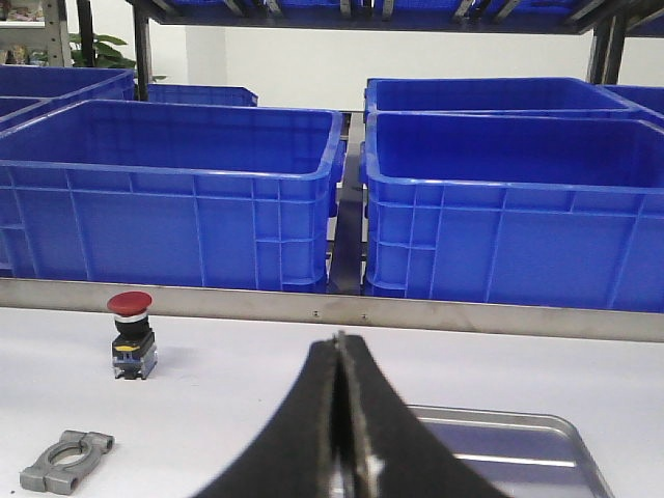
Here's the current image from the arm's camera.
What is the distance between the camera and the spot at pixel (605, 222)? 20.8 in.
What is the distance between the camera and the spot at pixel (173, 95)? 83.0 in.
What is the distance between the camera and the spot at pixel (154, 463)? 15.1 in.
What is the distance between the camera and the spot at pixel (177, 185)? 21.7 in.
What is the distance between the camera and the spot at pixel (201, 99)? 82.8 in.
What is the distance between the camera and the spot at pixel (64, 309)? 24.4 in.
